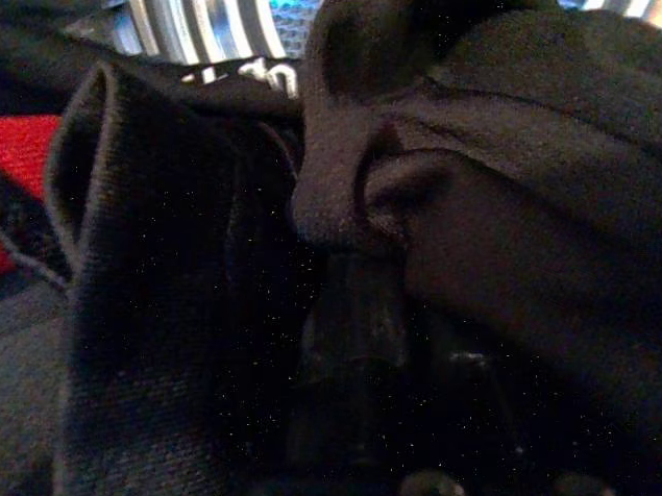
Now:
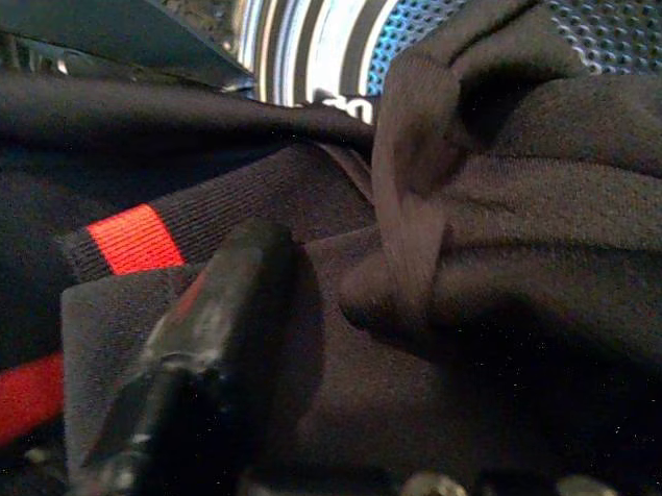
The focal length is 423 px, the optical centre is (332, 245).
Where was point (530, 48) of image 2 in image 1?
out of view
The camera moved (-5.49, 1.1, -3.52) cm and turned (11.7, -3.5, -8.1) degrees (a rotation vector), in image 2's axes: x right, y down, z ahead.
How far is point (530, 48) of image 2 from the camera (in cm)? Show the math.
Same point in image 1: out of view, so can't triangulate
Estimated depth ≈ 9.1 cm
